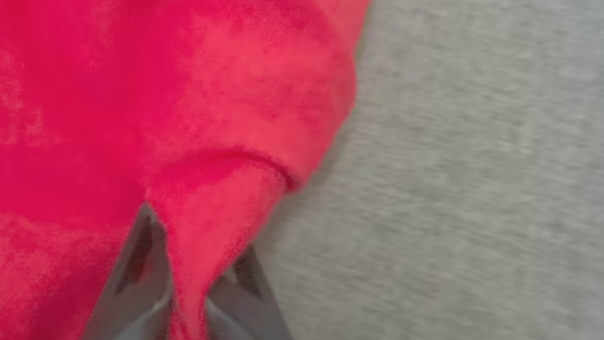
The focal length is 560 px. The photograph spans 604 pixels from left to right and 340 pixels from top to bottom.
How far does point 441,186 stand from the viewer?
0.10 m

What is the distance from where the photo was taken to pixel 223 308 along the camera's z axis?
2.97 inches

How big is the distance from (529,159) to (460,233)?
0.02 meters

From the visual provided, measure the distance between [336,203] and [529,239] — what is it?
0.104 ft

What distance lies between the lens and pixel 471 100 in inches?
4.44

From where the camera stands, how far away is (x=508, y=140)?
10.9 centimetres

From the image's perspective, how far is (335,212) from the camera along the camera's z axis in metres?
0.10

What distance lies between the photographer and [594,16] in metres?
0.12

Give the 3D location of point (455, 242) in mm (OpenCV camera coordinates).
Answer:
(25, 12, 100)

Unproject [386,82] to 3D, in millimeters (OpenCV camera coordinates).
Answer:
(16, -17, 115)

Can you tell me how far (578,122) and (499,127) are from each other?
0.045 ft

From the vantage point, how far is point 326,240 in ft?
0.33

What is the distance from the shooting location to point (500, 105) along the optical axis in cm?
11.2

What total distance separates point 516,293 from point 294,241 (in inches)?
1.41

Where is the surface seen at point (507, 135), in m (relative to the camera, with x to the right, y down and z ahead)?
(0.037, -0.006, 0.109)

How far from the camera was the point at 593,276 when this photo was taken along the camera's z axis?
98 mm
